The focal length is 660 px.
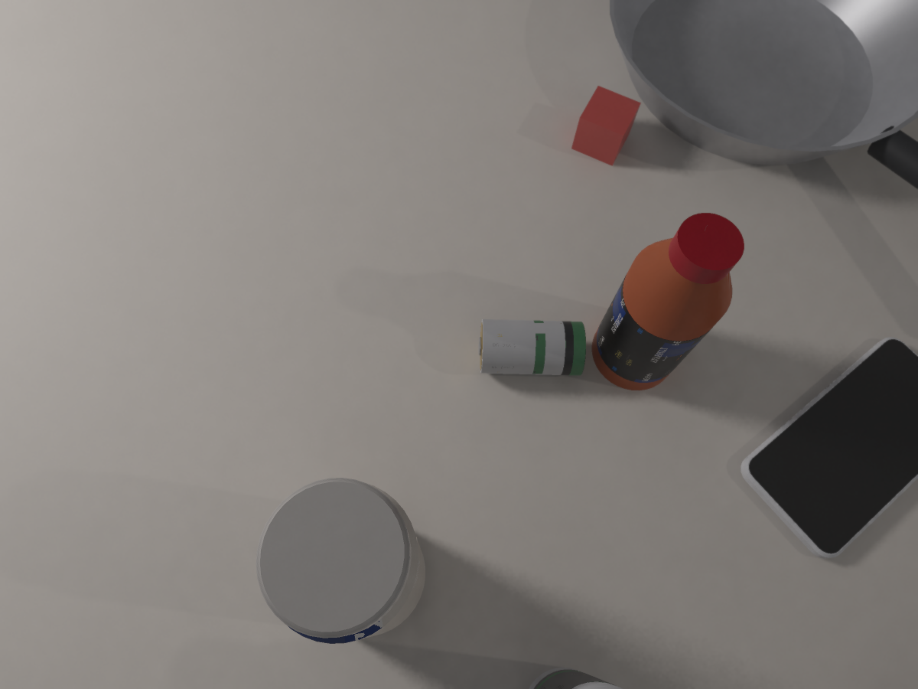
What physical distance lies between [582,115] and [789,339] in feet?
0.663

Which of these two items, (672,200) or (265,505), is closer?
(265,505)

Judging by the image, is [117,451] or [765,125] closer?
[117,451]

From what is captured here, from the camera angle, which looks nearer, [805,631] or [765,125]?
[805,631]

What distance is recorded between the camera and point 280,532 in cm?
24.9

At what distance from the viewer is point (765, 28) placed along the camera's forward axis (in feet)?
1.717

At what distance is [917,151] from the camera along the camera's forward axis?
1.392 ft

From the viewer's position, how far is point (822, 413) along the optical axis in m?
0.397

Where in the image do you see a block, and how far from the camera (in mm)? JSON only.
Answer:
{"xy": [605, 125], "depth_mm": 447}

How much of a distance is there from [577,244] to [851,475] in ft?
0.711

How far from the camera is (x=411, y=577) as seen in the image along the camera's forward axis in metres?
0.261

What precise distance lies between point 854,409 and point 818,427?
1.07 inches

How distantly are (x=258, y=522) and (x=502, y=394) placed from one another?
0.161 m

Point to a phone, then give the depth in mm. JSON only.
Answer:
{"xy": [844, 452], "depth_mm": 388}

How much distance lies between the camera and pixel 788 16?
1.735 feet

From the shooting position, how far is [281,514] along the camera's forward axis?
0.251 meters

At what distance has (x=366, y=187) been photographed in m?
0.463

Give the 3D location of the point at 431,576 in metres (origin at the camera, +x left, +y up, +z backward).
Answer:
(0.016, -0.129, -0.365)

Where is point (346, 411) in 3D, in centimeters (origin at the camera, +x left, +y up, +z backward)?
(6.8, -4.1, -40.0)
